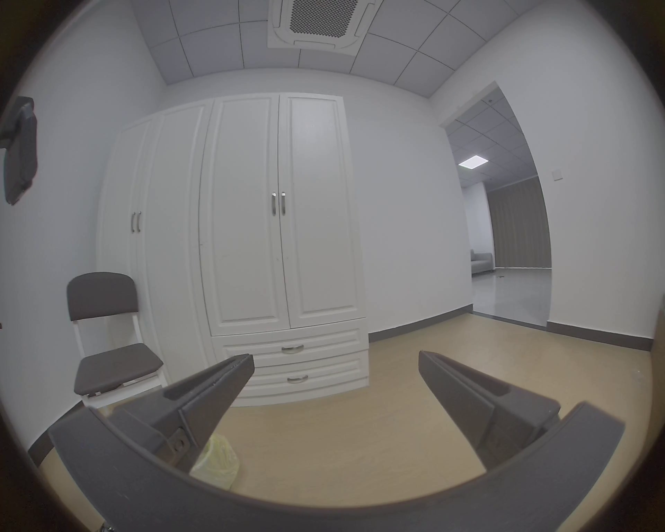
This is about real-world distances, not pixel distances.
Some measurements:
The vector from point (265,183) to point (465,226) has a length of 2.20 meters.
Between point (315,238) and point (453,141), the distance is 4.00 meters.
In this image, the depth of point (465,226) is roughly 1.84 meters.
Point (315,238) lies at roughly 0.86 meters from the camera.
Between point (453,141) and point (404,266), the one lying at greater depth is point (453,141).
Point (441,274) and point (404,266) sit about 0.50 meters from each other.
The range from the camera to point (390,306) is 1.58 meters.
